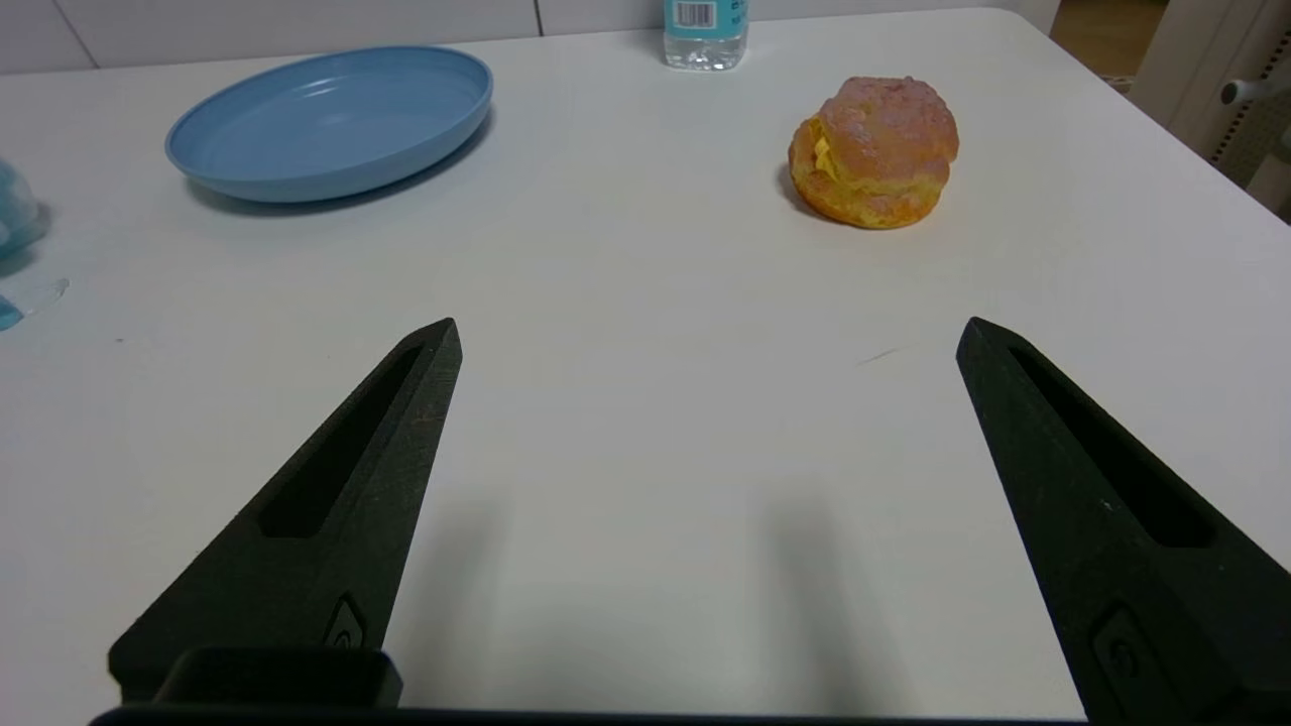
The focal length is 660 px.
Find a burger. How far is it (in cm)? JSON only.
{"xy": [876, 151], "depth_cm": 29.8}
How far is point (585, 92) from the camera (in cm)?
47.4
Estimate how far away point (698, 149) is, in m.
0.399
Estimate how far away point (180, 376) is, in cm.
27.9
